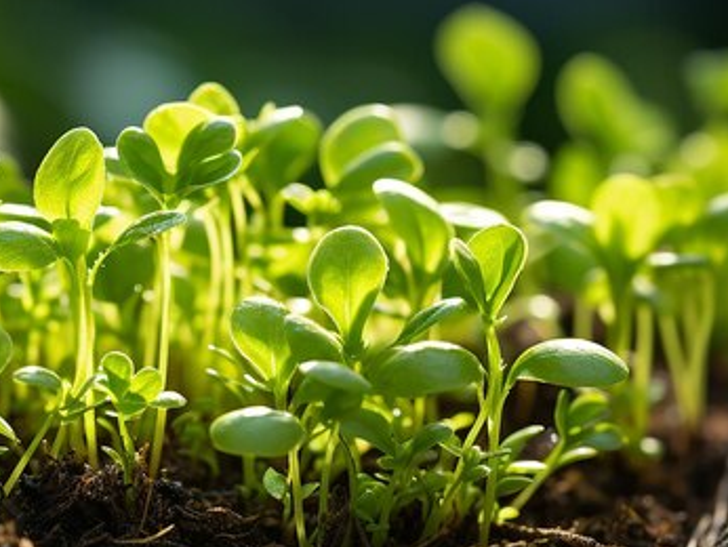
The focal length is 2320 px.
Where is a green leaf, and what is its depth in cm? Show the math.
Position in the image: (348, 278)
Endpoints: (348, 228), (348, 346)
Size in pixels = 346 − 228 = 118 px
Real size ≈ 1.5 cm
Distance from the camera = focal length × real size / size in pixels = 2320 × 1.5 / 118 = 29.5 cm
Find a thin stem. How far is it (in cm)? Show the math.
Position in the image: (160, 350)
Endpoints: (154, 478), (165, 232)
Size in pixels = √((165 − 154)² + (478 − 232)²) = 246 px
Real size ≈ 3.3 cm
Distance from the camera = focal length × real size / size in pixels = 2320 × 3.3 / 246 = 31.1 cm
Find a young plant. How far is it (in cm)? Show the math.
Position in the image: (175, 186)
Endpoints: (150, 476), (184, 102)
Size in pixels = √((184 − 150)² + (476 − 102)²) = 376 px
Real size ≈ 4.9 cm
Distance from the camera = focal length × real size / size in pixels = 2320 × 4.9 / 376 = 30.2 cm
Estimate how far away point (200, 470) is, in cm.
32.9
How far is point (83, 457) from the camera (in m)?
0.314
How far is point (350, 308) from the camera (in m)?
0.297
